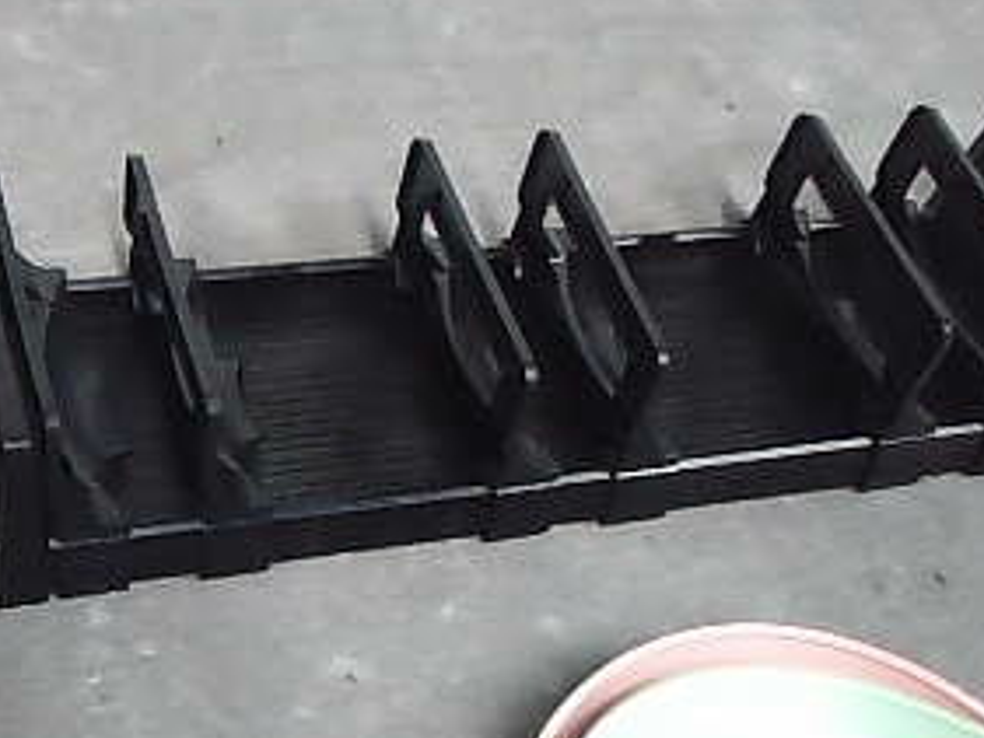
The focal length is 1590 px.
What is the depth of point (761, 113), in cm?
67.9
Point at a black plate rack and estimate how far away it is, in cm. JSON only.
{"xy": [404, 400], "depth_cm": 54.7}
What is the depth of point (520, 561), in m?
0.53
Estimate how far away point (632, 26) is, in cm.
69.7
